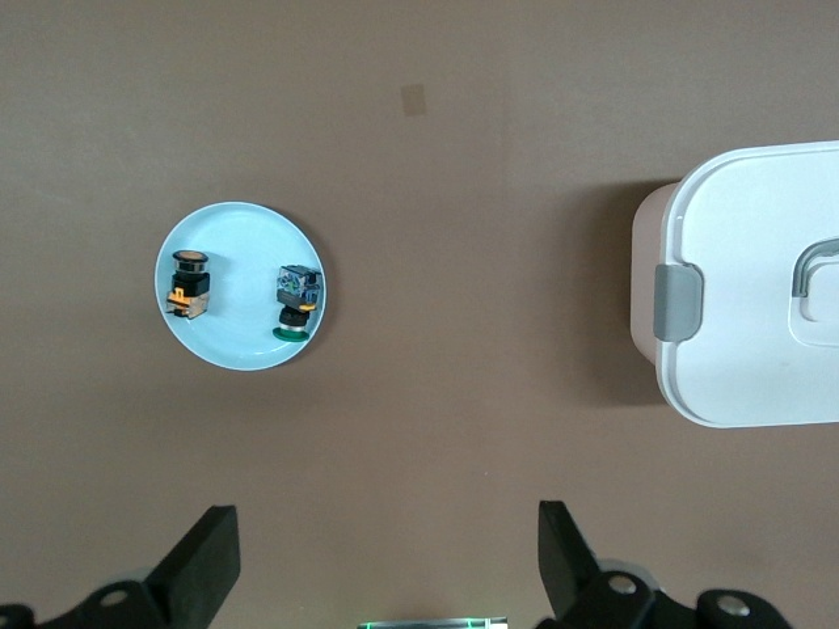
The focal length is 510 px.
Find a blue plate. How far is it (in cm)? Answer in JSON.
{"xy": [249, 241], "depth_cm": 55.6}
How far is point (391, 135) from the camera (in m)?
0.535
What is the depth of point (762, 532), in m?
0.641
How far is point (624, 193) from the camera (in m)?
0.549
